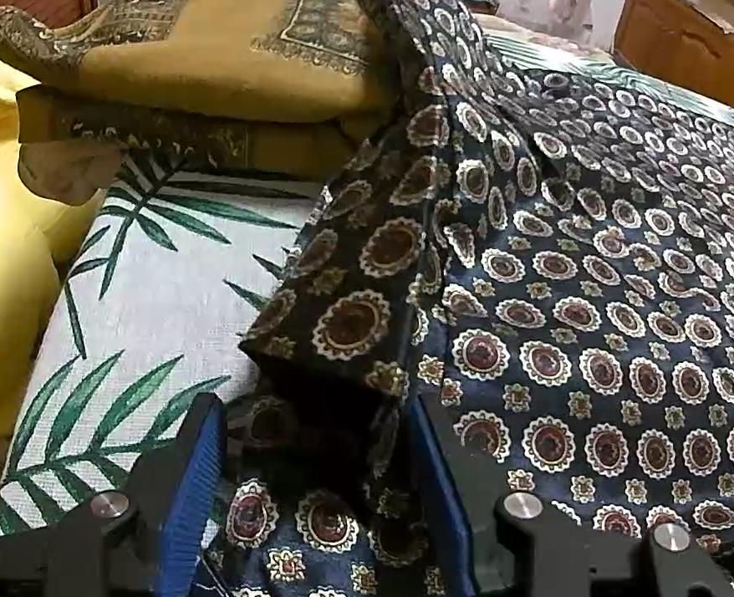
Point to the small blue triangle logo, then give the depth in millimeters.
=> I don't see any small blue triangle logo in this image.
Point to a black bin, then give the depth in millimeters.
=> No black bin in view, so I can't say.
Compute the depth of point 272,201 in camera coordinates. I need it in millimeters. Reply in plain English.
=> The image puts point 272,201 at a depth of 188 millimetres.
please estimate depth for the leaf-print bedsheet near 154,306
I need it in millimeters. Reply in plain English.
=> From where the picture was taken, the leaf-print bedsheet near 154,306 is about 147 millimetres away.
